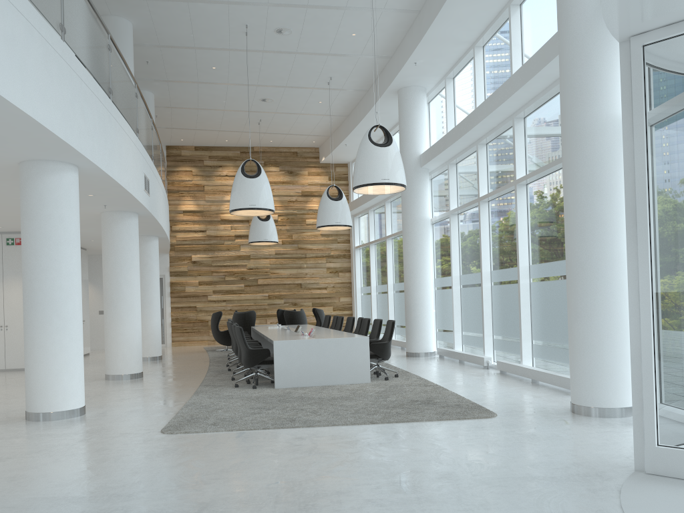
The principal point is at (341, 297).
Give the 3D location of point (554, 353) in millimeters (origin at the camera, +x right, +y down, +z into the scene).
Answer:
(3190, 834, 8909)

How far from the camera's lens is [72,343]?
719cm

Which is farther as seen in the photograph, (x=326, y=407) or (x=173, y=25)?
(x=173, y=25)

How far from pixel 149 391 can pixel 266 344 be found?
20.5ft

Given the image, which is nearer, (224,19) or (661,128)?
(661,128)

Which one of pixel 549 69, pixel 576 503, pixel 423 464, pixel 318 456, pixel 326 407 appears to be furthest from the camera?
pixel 549 69

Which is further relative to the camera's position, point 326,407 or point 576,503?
point 326,407

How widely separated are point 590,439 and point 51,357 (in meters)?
5.96

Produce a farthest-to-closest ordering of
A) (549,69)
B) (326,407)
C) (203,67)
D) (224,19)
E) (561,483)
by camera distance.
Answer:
(203,67)
(224,19)
(549,69)
(326,407)
(561,483)

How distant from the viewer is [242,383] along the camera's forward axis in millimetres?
9764

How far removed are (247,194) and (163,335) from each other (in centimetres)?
1011

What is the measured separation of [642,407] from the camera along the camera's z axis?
4.27 meters

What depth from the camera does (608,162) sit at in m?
6.19

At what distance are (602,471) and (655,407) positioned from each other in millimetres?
603

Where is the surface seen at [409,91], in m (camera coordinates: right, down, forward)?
(1.54, -4.67, 13.45)

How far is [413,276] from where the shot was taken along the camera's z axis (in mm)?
13425

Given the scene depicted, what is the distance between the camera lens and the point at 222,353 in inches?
629

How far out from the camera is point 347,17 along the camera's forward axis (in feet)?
36.9

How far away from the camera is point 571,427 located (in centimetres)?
580

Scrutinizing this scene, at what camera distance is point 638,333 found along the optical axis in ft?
14.0

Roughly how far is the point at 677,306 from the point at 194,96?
13.7 metres

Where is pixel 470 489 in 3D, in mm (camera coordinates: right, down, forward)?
(867, 1298, 3995)

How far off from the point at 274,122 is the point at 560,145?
10875 millimetres
